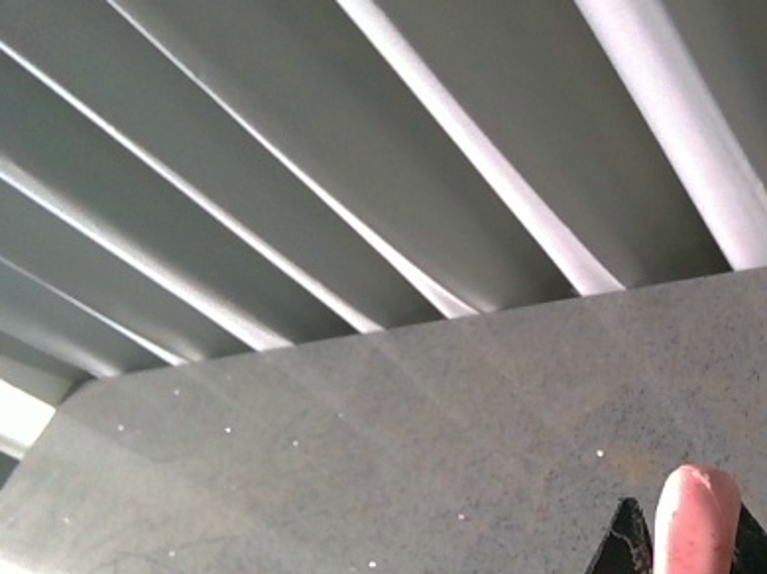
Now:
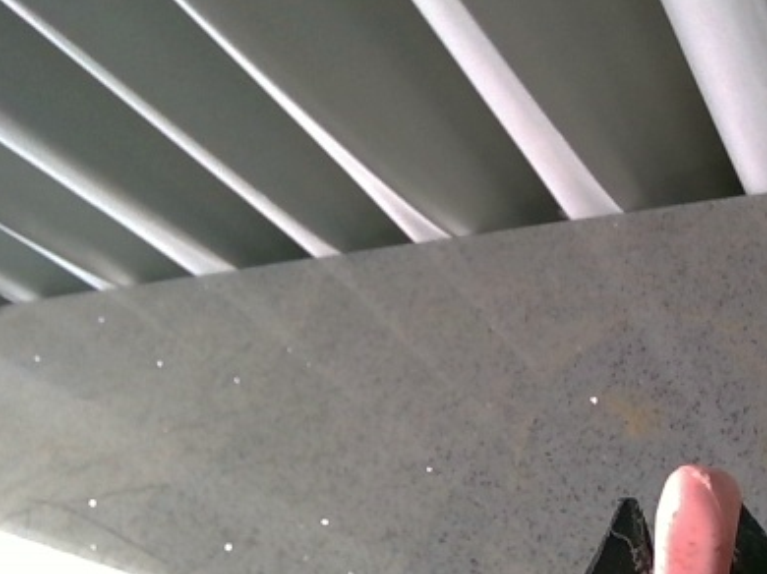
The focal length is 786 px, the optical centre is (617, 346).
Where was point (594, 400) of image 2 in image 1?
[600, 453]
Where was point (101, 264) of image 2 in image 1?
[175, 342]
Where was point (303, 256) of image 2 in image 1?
[352, 332]
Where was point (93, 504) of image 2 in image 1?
[172, 554]
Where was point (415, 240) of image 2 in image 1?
[448, 317]
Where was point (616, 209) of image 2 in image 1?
[619, 286]
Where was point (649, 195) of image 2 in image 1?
[650, 273]
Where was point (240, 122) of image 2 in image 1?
[300, 223]
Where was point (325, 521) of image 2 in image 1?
[372, 564]
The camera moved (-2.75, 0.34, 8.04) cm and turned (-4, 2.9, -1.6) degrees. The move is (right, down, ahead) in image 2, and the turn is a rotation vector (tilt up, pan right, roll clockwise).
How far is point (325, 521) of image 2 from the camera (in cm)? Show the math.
Match in image 1: (372, 564)
Lens distortion: small
Without the rotation = (372, 564) rotated by (4, -2.9, 1.6) degrees = (327, 502)
Parallax in y = 502 - 521 = -19 px
Pixels from centre = 502 - 346 = 156 px
Depth = (focal length * move down - pixels from centre * move ahead) / parallax = (786 * 0.34 - 156 * 8.04) / (-19) = (267.24 - 1254.24) / (-19) = -987 / (-19) = 51.9 cm
